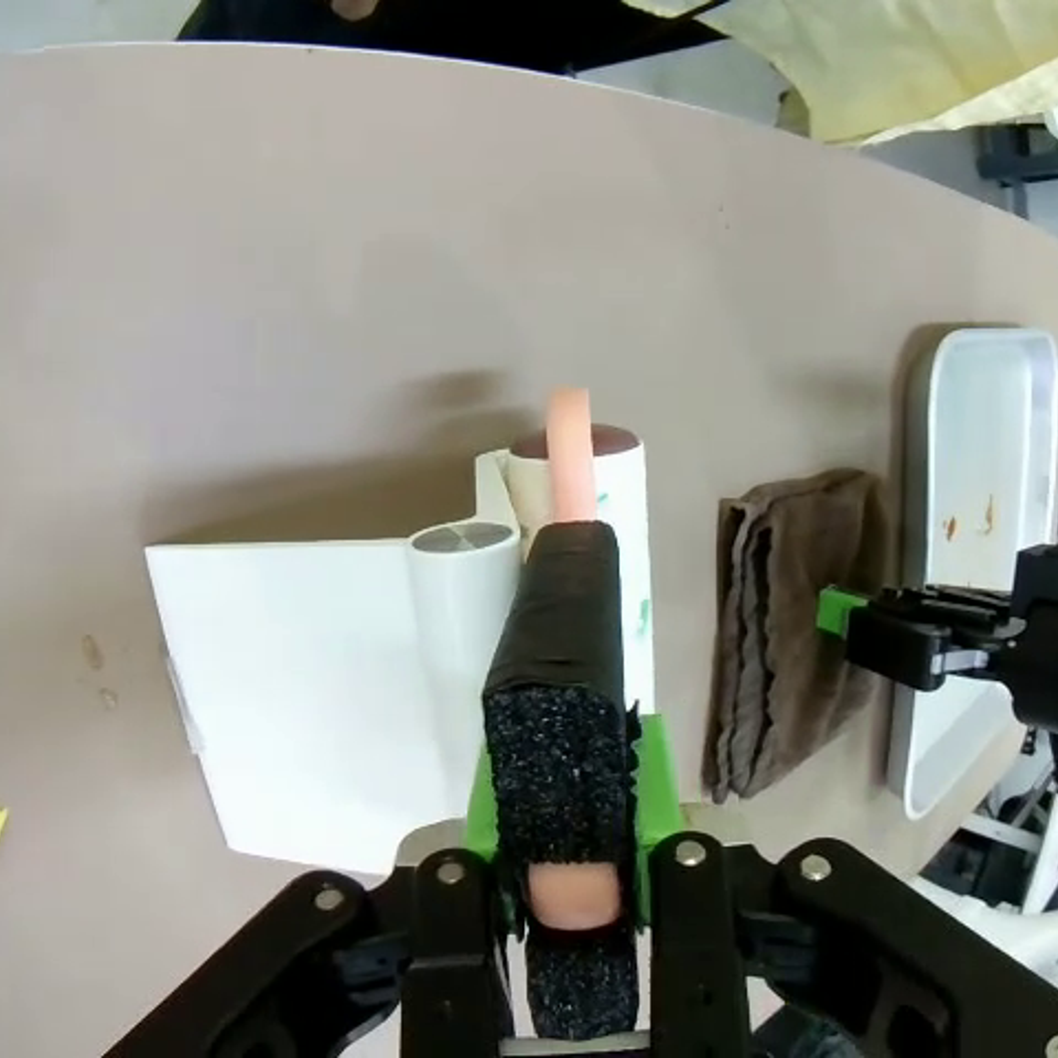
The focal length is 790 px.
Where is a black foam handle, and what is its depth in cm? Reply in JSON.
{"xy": [560, 640], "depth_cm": 12.0}
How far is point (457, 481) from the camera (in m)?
0.27
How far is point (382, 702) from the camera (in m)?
0.20
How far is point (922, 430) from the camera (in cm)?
46.0
